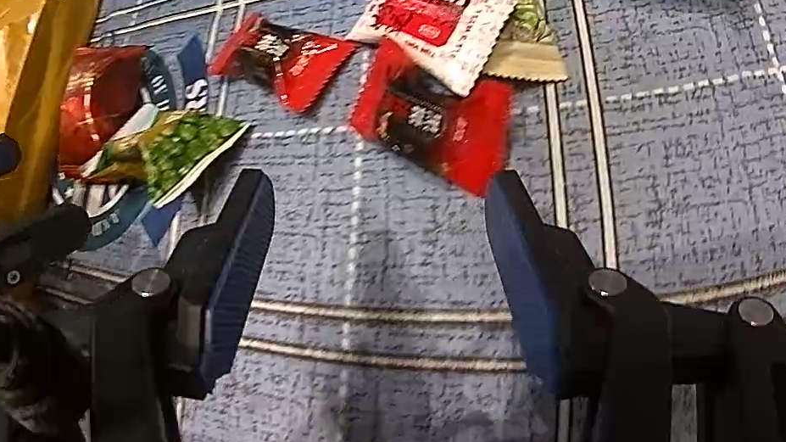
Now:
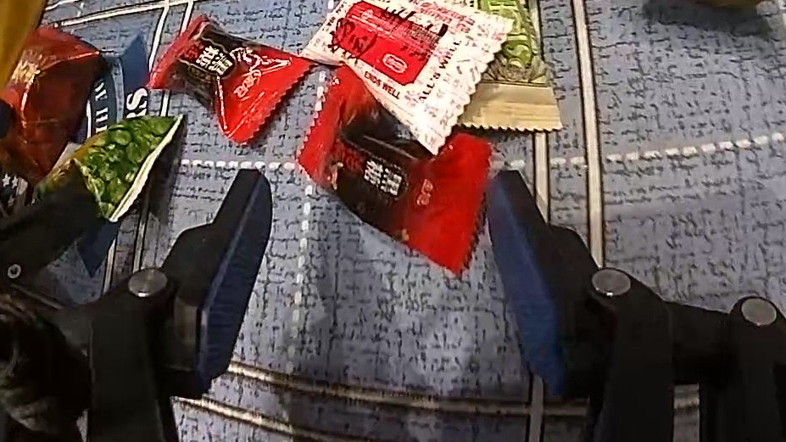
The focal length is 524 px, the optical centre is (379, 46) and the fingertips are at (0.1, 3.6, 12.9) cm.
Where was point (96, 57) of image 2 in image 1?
[153, 57]
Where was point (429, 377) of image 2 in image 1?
[471, 292]
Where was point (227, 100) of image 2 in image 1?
[285, 78]
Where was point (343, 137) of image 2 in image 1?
[392, 90]
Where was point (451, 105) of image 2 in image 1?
[477, 58]
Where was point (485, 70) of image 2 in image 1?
[502, 28]
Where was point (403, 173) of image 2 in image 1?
[442, 112]
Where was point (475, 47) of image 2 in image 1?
[493, 13]
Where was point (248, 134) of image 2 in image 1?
[304, 105]
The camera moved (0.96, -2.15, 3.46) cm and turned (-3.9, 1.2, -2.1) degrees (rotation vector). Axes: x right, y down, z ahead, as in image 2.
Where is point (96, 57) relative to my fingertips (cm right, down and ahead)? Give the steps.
In image 1: (153, 57)
Lens distortion: too large to triangulate
Depth: about 21.5 cm
Right of the camera: about -13.0 cm
Down from the camera: about 0.5 cm
From the fingertips = (right, down, depth) - fingertips = (-13.0, 0.5, 21.5) - (0.1, 3.6, 12.9) = (-13.1, -3.1, 8.6) cm
Between the fingers? no
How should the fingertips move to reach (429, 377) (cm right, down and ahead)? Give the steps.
In image 1: (471, 292)
Lens distortion: too large to triangulate
Depth: about 12.0 cm
Right of the camera: about 1.3 cm
Down from the camera: about 8.9 cm
From the fingertips = (right, down, depth) - fingertips = (1.3, 8.9, 12.0) - (0.1, 3.6, 12.9) = (1.2, 5.3, -0.9) cm
Between the fingers? no
